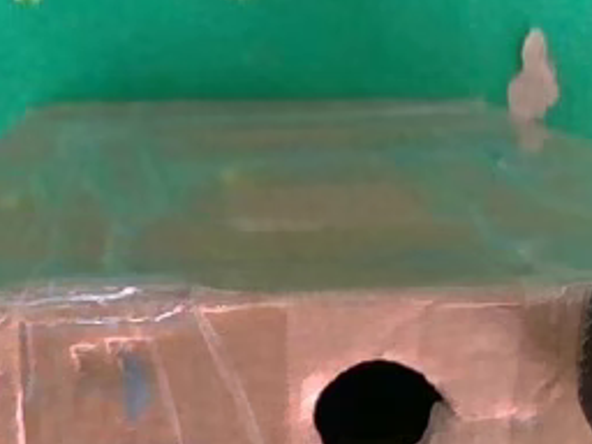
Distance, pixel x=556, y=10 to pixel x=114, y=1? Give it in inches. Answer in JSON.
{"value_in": 6.4}
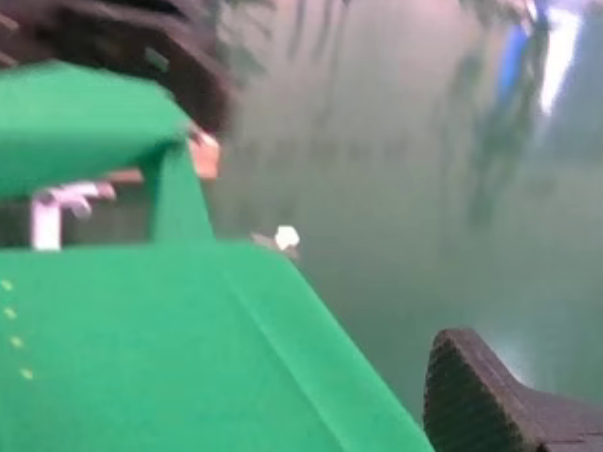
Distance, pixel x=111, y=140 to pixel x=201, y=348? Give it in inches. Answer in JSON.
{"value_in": 23.6}
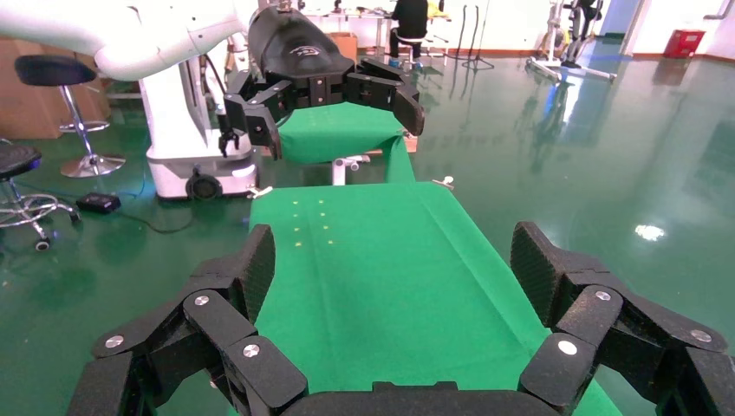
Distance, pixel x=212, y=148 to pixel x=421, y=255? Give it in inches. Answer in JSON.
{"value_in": 55.6}
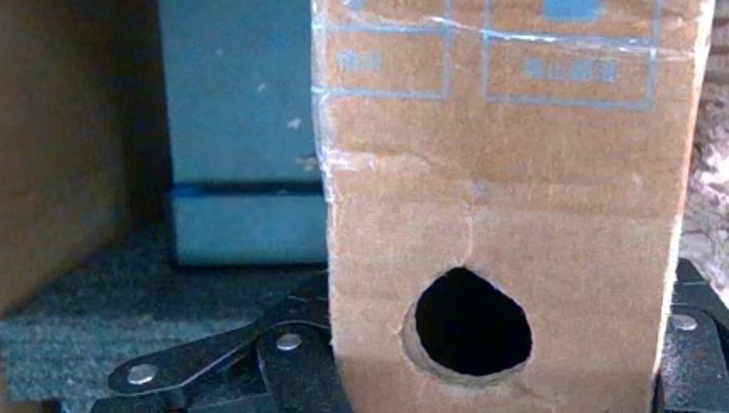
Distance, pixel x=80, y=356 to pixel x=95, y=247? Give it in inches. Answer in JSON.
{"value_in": 3.4}
